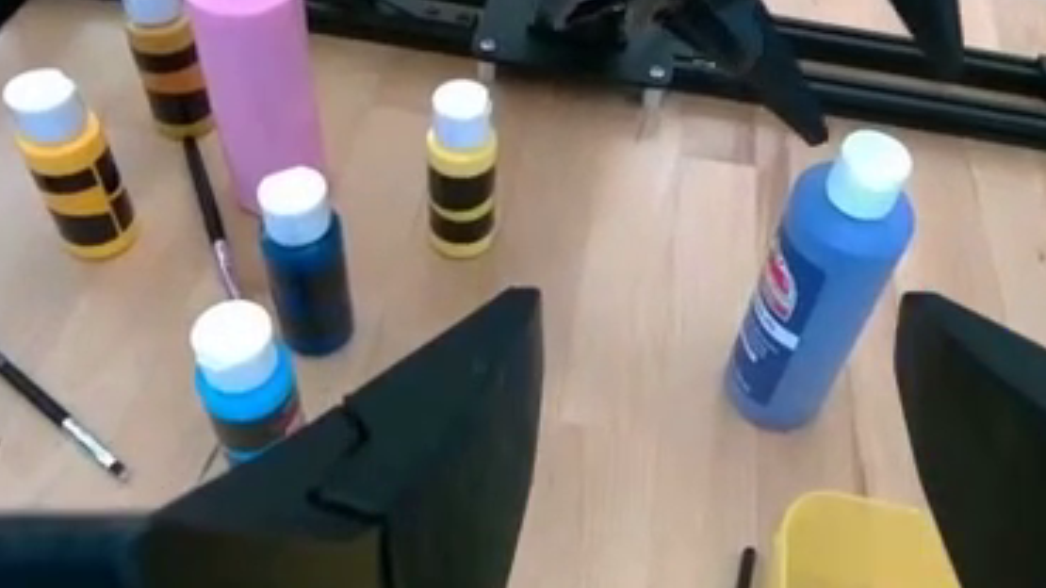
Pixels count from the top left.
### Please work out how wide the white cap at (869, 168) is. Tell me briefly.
Probably around 0.026 meters.

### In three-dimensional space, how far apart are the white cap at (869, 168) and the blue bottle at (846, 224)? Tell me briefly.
Looks like 0.024 meters.

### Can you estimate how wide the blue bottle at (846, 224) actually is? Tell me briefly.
Looks like 0.045 meters.

